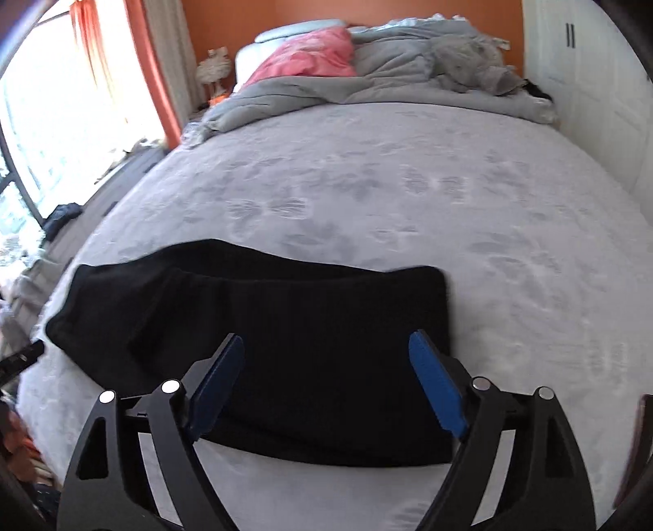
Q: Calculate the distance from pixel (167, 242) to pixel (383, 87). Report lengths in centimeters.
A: Around 96.2 centimeters, point to point.
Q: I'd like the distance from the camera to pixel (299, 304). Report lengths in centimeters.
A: 22.7 centimeters from the camera.
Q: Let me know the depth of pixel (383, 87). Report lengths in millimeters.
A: I'd say 820 millimeters.
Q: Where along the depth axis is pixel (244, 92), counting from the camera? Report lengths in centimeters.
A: I'd estimate 81.0 centimeters.
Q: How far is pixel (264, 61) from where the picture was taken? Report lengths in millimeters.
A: I'd say 975 millimeters.
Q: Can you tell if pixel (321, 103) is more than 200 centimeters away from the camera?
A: no
